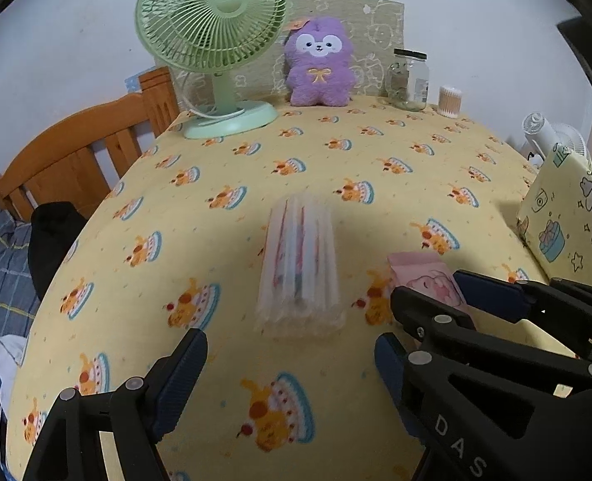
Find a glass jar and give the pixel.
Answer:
(409, 78)

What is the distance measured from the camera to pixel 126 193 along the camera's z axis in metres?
0.260

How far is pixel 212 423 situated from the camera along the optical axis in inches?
3.65

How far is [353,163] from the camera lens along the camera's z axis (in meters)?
0.264

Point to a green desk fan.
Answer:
(215,47)

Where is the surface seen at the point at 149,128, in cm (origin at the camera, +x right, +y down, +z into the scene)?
(-36.4, -29.4, 53.0)

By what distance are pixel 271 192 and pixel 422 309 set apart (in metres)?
0.166

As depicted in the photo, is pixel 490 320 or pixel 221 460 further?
pixel 490 320

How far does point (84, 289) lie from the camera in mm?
155

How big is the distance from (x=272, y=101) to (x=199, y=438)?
1.875 feet

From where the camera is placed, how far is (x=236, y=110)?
39.7 centimetres

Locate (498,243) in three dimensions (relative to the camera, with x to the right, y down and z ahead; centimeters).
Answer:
(17.1, -0.2, 16.8)

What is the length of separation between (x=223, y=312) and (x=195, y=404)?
5.6 centimetres

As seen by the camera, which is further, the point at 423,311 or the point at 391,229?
the point at 391,229

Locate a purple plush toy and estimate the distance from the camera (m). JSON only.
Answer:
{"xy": [320, 64], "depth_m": 0.407}

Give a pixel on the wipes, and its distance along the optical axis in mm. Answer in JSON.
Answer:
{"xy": [423, 270], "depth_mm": 133}

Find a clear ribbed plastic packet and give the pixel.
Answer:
(299, 264)

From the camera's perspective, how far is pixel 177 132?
1.360 feet

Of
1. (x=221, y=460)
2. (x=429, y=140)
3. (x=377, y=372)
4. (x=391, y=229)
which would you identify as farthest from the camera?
(x=429, y=140)

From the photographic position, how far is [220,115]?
0.382 meters

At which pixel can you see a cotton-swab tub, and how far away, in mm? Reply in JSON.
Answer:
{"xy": [450, 99], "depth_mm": 432}

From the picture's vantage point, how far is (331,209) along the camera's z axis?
0.673 feet

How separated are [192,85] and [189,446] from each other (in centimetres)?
64.7
